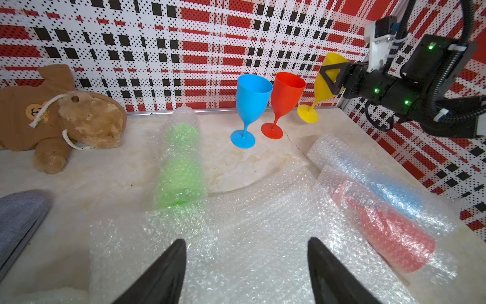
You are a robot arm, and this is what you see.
Query: How far left or right of the fingertips is the flat bubble wrap sheet located at (249, 211)?
Result: right 0.9cm
Query: Distance from the jaw tips to the flat bubble wrap sheet located at (249, 211) along the approach axis?
Result: 20.3cm
